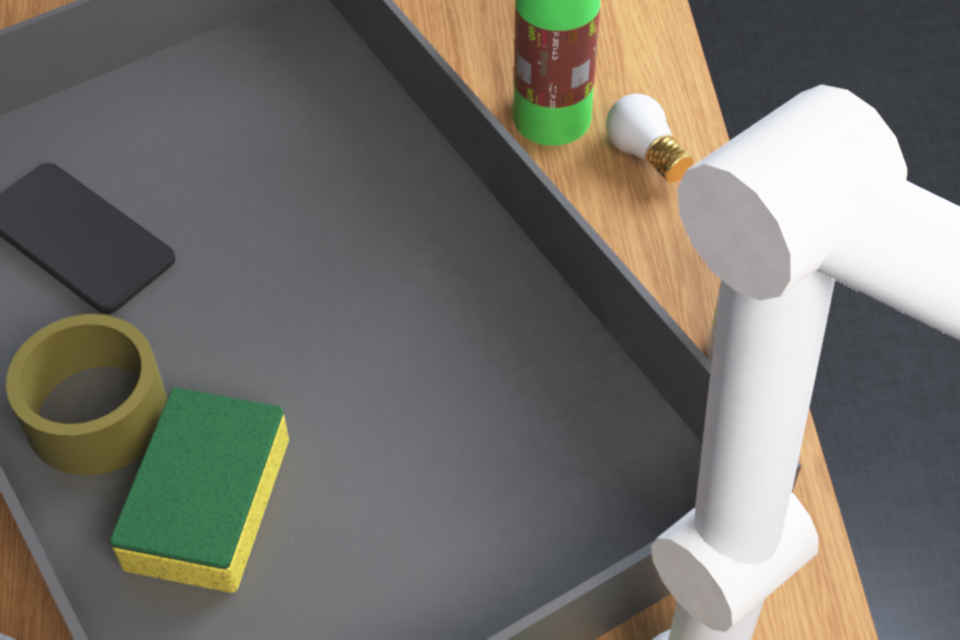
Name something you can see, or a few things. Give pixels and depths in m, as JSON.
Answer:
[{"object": "bulb", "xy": [647, 136], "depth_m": 1.061}]

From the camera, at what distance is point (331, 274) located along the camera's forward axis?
3.367ft

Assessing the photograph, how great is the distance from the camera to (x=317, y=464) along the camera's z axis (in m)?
0.94

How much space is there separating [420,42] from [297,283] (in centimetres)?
19.9

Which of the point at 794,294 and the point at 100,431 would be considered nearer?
the point at 794,294

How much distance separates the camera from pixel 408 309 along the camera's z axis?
1.01 m

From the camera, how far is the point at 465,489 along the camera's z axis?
3.029ft

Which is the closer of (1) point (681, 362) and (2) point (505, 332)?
(1) point (681, 362)

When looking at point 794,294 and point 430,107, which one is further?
point 430,107

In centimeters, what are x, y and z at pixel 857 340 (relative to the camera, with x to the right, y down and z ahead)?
(53.4, 2.9, 207.2)

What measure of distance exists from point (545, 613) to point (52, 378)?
0.38 metres

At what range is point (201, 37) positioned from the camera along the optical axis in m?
1.17

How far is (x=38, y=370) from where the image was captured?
3.102 ft

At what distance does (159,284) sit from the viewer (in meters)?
1.02

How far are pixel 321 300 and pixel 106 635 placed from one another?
27.2 cm

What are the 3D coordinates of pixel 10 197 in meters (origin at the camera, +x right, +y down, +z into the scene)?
(-0.340, -0.089, 1.060)

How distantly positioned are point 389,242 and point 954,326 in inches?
23.54

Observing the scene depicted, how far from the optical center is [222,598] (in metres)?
0.88
